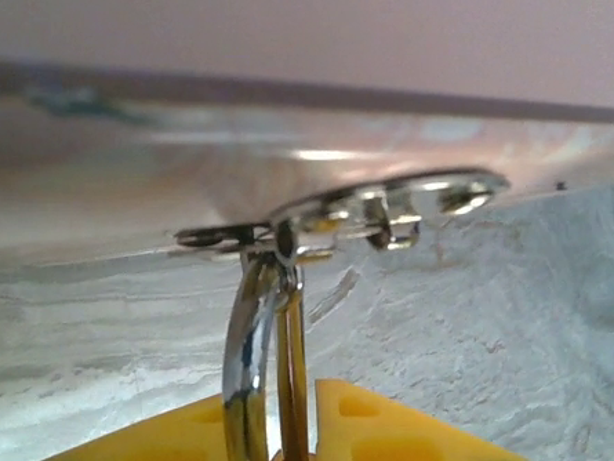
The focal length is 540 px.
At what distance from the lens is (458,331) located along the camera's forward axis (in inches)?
8.77

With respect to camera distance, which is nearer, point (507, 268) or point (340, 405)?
point (340, 405)

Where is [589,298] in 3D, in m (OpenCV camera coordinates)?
(0.143, 0.034, 0.288)

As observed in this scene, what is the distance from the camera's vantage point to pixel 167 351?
14.5 centimetres

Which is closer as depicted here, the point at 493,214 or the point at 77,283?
the point at 77,283

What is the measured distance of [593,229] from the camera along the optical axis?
29.0cm

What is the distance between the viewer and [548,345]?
0.265 metres

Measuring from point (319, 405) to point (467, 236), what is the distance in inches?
6.26

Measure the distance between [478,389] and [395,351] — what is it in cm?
5.4

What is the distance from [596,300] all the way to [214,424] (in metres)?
0.271

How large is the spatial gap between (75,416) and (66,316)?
0.081 feet

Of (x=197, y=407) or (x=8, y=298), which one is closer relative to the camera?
(x=197, y=407)

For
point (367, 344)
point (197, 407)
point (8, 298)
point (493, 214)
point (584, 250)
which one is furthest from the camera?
point (584, 250)

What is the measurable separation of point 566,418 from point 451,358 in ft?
0.312

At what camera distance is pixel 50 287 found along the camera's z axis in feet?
0.411

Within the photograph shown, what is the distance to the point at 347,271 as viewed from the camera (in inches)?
7.29

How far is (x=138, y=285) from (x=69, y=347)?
0.074 feet

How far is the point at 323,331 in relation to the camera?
17.9cm

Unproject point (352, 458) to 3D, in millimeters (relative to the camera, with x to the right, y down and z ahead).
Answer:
(6, 30, 73)

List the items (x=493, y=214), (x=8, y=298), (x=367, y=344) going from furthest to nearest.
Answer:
(x=493, y=214)
(x=367, y=344)
(x=8, y=298)

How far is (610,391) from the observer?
0.989 ft

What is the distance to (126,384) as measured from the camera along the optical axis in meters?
0.137

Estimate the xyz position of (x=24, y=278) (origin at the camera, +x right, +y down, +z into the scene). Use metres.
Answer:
(-0.066, 0.011, 0.121)
